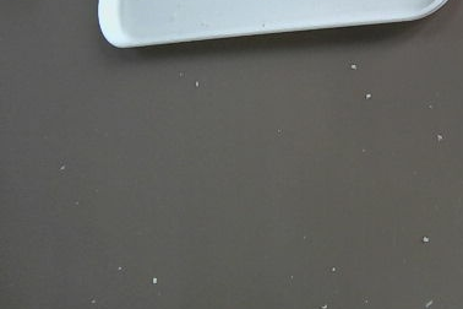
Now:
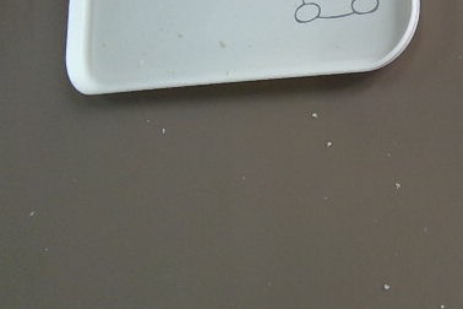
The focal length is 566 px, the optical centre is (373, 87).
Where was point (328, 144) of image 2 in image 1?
[368, 95]
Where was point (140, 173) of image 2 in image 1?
[172, 126]
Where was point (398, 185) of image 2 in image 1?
[440, 137]
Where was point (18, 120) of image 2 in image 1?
[50, 74]
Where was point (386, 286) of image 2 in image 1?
[425, 238]
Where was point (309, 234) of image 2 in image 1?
[346, 186]
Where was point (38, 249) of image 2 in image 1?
[69, 201]
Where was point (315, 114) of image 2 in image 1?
[354, 65]
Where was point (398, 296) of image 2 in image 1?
[438, 248]
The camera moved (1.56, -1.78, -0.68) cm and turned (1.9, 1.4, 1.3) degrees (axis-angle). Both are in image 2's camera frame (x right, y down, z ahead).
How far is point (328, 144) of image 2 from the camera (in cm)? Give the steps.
In image 1: (368, 95)
Lens distortion: small
With the camera's turn undone = (368, 95) rotated by (-1.9, -1.4, -1.3) degrees = (355, 114)
Parallax in y = 114 − 144 = -30 px
Pixels from centre = 114 − 87 = 27 px
Depth = (focal length × move down − pixels from centre × move ahead) / parallax = (566 × (-1.78) − 27 × (-0.68)) / (-30) = (-1007.48 − (-18.36)) / (-30) = -989.12 / (-30) = 33.0 cm
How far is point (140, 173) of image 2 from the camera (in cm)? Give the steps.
In image 1: (172, 126)
Lens distortion: small
With the camera's turn undone = (172, 126) rotated by (-1.9, -1.4, -1.3) degrees = (157, 150)
Parallax in y = 150 − 173 = -23 px
Pixels from centre = 150 − 87 = 63 px
Depth = (focal length × move down − pixels from centre × move ahead) / parallax = (566 × (-1.78) − 63 × (-0.68)) / (-23) = (-1007.48 − (-42.84)) / (-23) = -964.64 / (-23) = 41.9 cm
